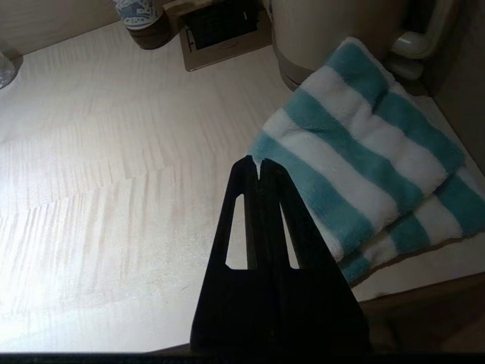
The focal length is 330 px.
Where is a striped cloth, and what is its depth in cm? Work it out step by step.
Location: (367, 158)
Edge pixels: (302, 84), (428, 245)
Size in the image = √((428 − 302)² + (245 − 84)²) = 204 px
True size ≈ 18.4 cm
Depth = focal length × true size ÷ size in the image = 330 × 18.4 ÷ 204 = 29.8 cm
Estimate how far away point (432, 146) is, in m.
0.281
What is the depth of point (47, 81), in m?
0.539
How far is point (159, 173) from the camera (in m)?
0.403
